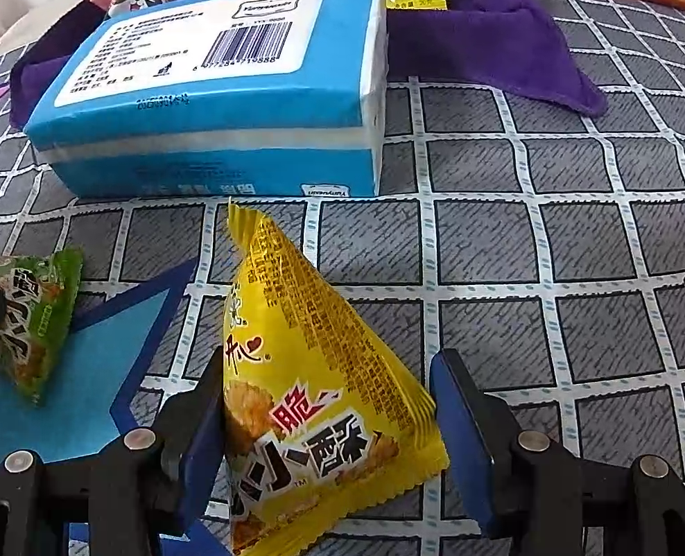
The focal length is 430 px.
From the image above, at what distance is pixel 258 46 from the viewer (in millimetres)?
129

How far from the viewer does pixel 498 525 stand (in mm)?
64

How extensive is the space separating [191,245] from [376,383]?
0.101 m

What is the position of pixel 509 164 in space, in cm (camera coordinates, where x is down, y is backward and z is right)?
(-4.6, -16.3, 7.0)

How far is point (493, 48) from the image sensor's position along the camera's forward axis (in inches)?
6.87

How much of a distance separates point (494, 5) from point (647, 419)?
21.4 centimetres

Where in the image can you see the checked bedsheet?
(606, 262)

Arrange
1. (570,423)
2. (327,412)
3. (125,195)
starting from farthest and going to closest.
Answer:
(125,195), (570,423), (327,412)

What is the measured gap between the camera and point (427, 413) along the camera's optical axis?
10.4 centimetres

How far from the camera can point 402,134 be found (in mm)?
178

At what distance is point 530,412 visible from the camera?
0.376 ft

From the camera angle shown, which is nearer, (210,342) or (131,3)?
(210,342)

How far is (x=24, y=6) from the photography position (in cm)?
42.3

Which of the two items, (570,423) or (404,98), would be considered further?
(404,98)

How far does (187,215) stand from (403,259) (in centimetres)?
8.9

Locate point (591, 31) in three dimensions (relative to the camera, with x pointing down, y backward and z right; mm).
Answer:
(-155, -207, 163)

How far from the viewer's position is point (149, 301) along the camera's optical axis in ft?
0.500

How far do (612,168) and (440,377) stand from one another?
125 millimetres
